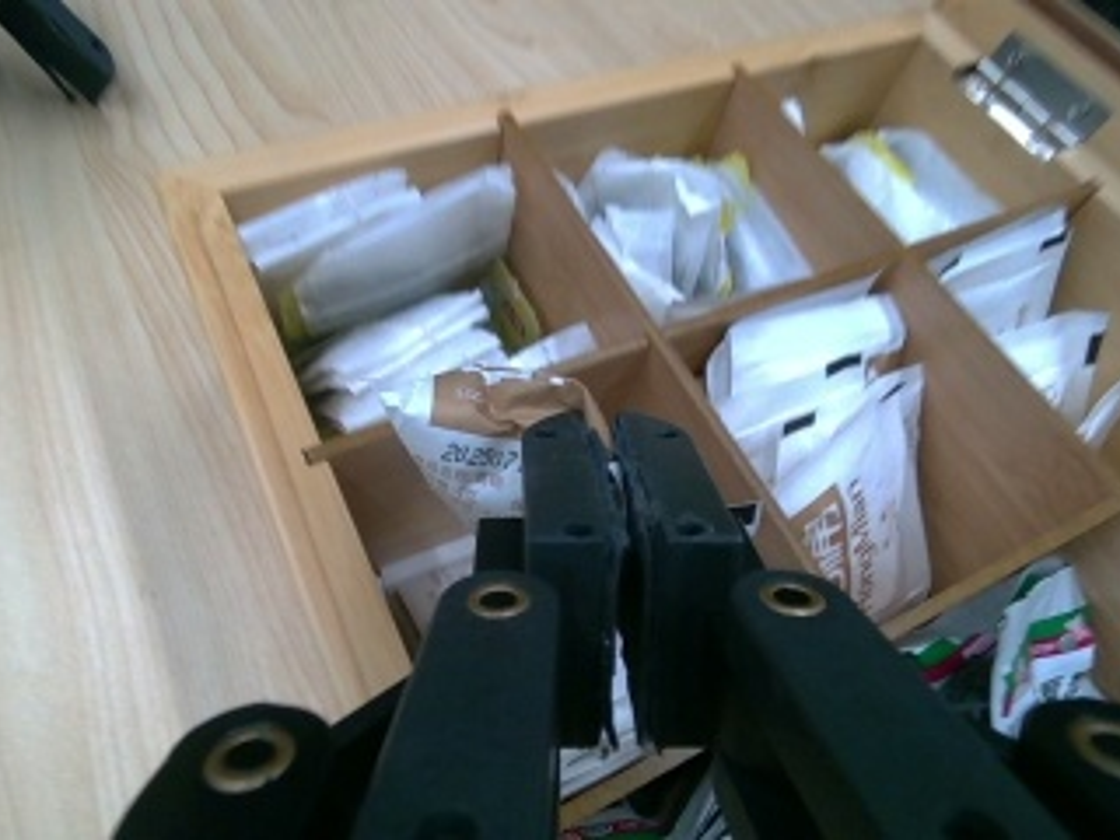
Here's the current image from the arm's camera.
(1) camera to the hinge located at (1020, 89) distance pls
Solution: About 21.7cm.
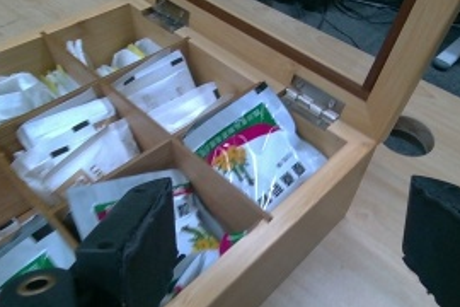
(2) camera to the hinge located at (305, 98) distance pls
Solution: About 22.5cm.
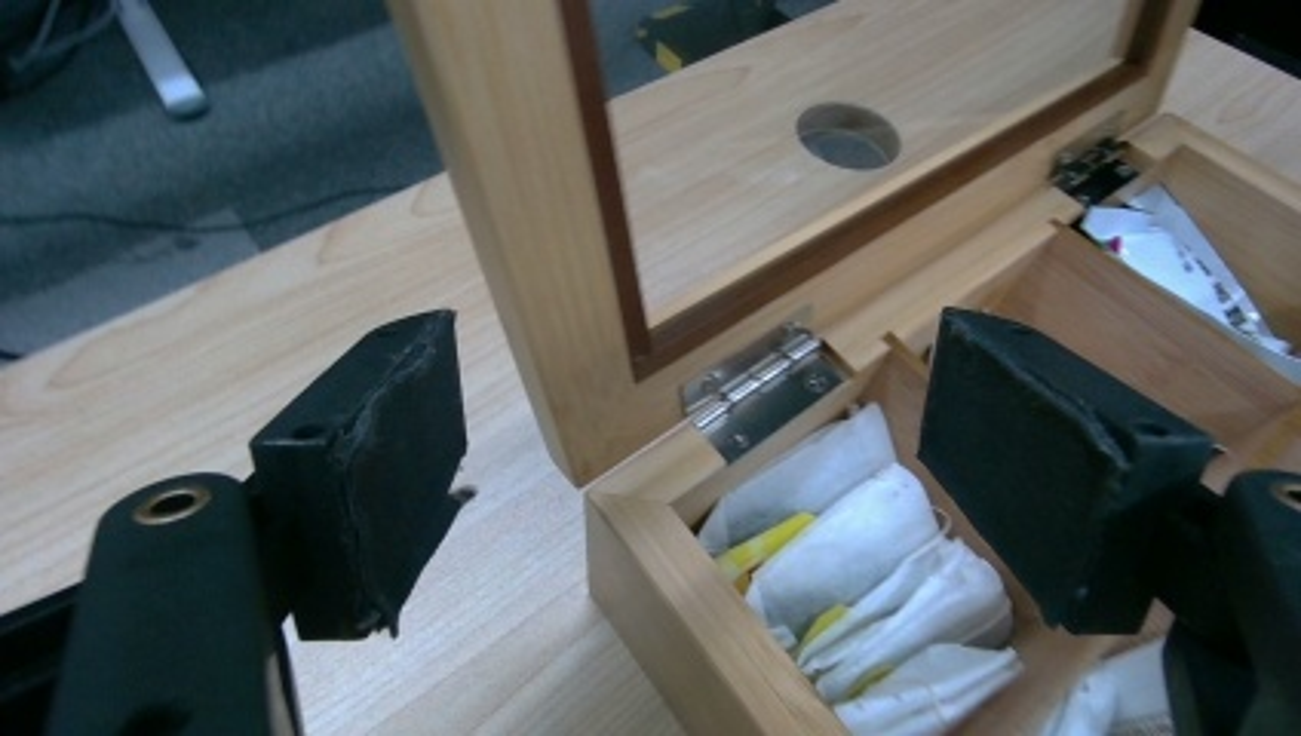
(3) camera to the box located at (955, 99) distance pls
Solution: About 33.9cm.
